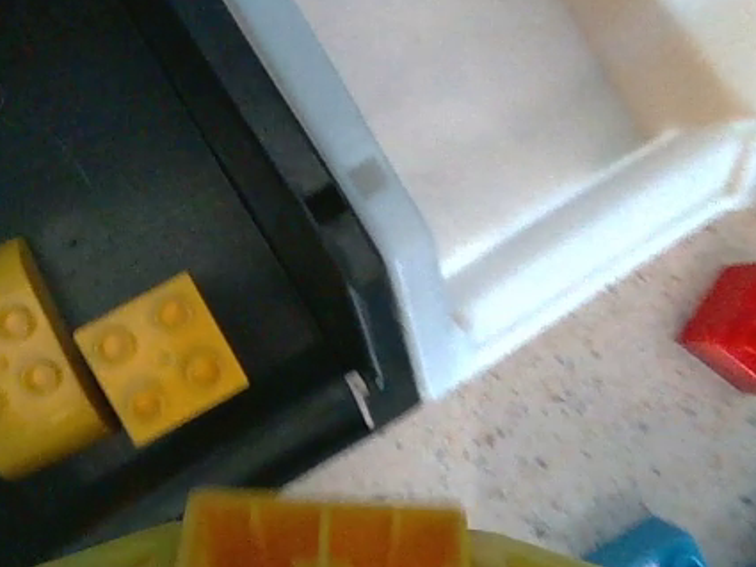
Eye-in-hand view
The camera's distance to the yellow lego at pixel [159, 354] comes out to 16.8 centimeters.
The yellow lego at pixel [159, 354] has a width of 3.1 centimeters.
